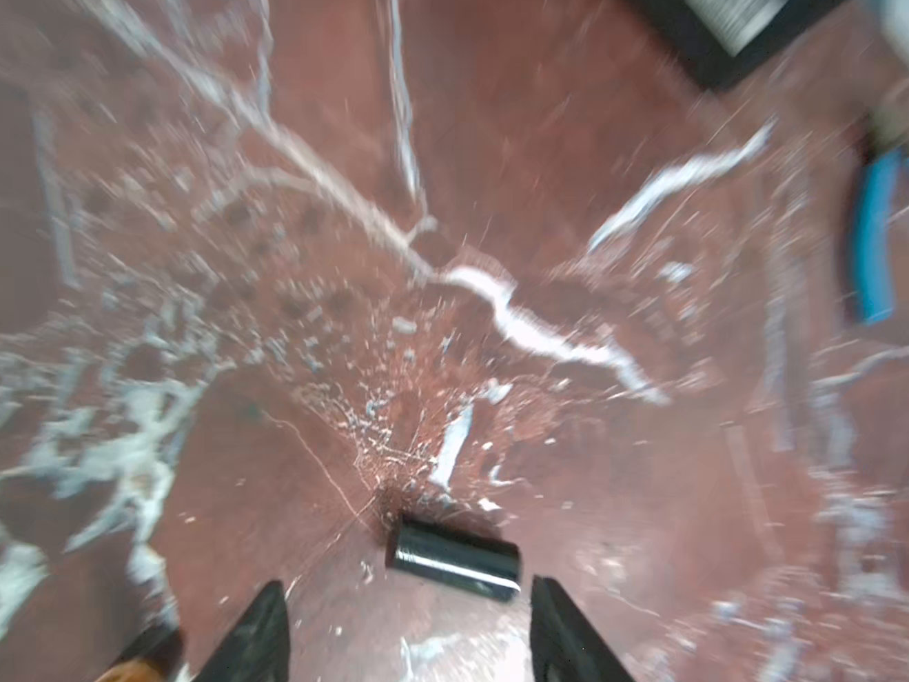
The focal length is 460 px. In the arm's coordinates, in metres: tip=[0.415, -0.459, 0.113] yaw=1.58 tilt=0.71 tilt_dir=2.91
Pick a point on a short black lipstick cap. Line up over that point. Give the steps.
Short black lipstick cap: at (455, 561)
Spot straight below the gripper: (363, 527)
Error right in the picture ≈ 0.033 m
Error up in the picture ≈ -0.010 m
Picture right, in the arm's axes = (cos(yaw), sin(yaw)) = (cos(1.58), sin(1.58)) = (-0.009, 1.000)
Picture up, in the arm's axes = (-sin(yaw), cos(yaw)) = (-1.000, -0.009)
Move = error right × picture right + error up × picture up = 0.033 × (-0.009, 1.000) + (-0.010) × (-1.000, -0.009) = (0.010, 0.033) m
Target = tip + move = (0.415, -0.459) + (0.010, 0.033) = (0.425, -0.426) m
Distance to move = √(0.010² + 0.033²) = 0.034 m
Lined up to begin with (within 0.02 m)? 0.034 ≥ 0.02, so no
